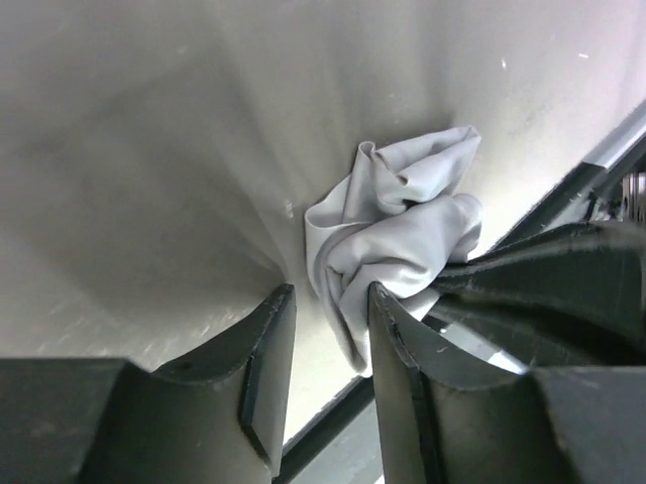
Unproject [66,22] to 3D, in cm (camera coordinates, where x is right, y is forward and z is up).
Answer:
(-5.0, 7.4, 4.2)

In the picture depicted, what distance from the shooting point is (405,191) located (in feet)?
0.460

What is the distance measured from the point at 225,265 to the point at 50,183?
54mm

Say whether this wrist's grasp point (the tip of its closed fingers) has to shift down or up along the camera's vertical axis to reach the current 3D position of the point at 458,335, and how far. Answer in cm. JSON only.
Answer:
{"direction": "down", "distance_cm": 4.8}

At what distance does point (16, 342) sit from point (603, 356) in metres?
0.151

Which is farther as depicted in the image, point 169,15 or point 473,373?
point 169,15

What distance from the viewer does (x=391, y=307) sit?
4.56 inches

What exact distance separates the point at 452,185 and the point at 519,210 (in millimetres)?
121

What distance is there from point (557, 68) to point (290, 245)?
17.0cm

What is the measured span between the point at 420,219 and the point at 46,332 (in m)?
0.123

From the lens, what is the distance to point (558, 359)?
0.384 ft

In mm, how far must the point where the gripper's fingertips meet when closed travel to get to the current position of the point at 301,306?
19

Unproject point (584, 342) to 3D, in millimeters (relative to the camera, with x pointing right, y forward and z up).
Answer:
(71, 108, -28)

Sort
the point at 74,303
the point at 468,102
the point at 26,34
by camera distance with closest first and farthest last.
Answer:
the point at 26,34 → the point at 74,303 → the point at 468,102

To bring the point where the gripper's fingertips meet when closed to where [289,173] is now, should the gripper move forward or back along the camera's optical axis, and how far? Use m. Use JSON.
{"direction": "back", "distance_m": 0.024}

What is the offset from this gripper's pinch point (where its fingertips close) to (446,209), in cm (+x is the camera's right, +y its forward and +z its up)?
(4.7, 1.0, 3.3)

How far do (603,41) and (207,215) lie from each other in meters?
0.240

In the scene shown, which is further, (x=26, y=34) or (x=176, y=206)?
(x=176, y=206)

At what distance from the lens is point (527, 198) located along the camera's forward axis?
25.7 cm

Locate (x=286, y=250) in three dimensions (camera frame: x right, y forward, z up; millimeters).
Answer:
(-15, 141, -3)

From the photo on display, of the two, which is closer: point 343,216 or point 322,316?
point 343,216

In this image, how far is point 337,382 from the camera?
0.697 feet

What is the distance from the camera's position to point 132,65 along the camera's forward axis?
0.084 metres

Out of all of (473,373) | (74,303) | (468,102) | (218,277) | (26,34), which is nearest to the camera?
(473,373)

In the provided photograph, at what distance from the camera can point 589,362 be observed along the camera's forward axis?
0.108 meters

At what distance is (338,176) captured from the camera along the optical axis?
0.139 m

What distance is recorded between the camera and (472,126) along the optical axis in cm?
16.3
